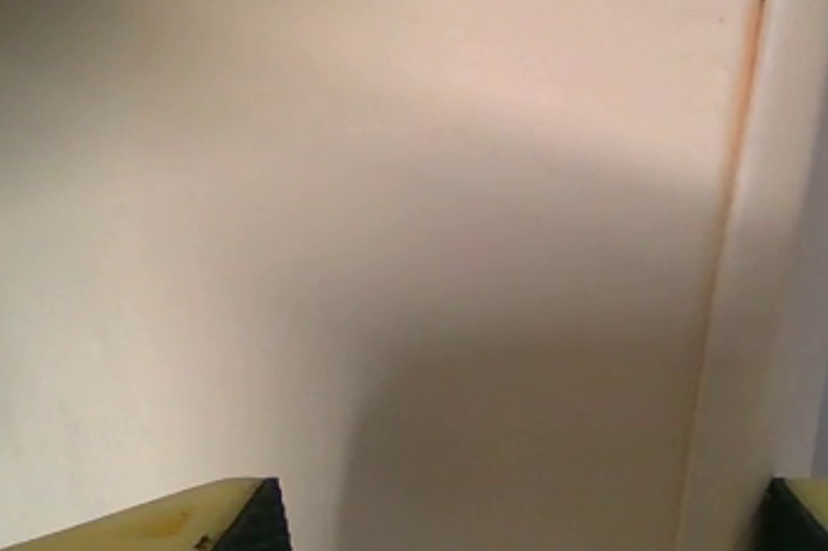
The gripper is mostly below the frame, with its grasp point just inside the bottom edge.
Tell me whether the paper box at (308, 258) is left or right of the end effector.
Answer: left
How much more forward travel do the fingers need to be level with the paper box at (308, 258)? Write numbers in words.
Answer: eighteen millimetres
